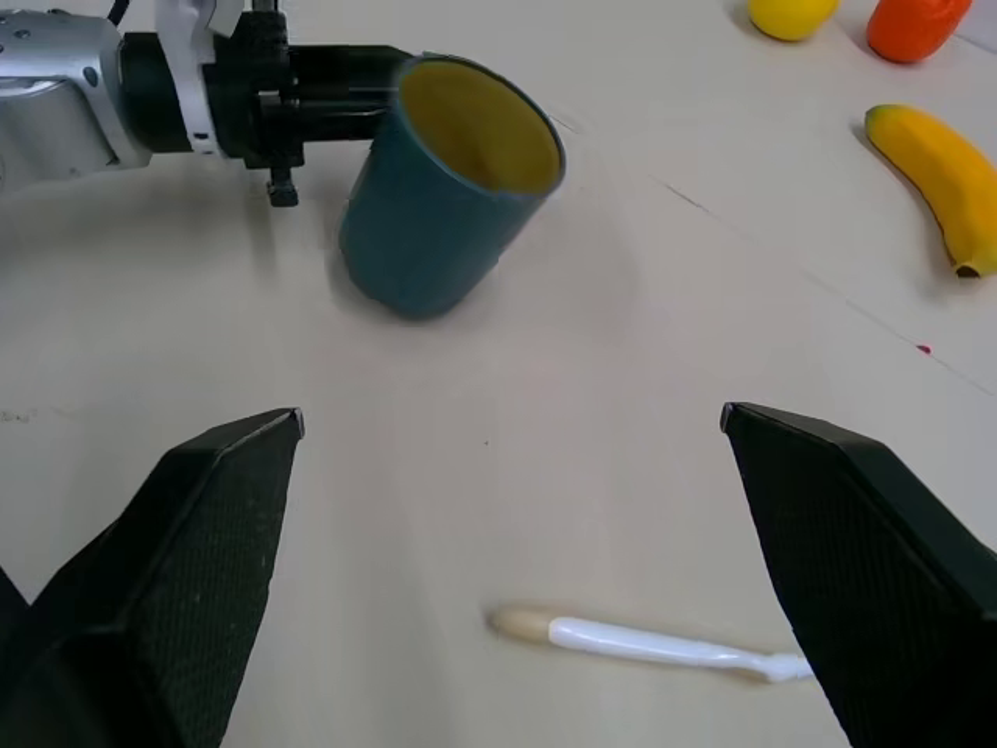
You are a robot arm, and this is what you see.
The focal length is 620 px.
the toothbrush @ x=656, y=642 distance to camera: 25.7 cm
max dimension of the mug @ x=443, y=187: 11.6 cm
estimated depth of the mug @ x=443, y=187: 23.4 cm
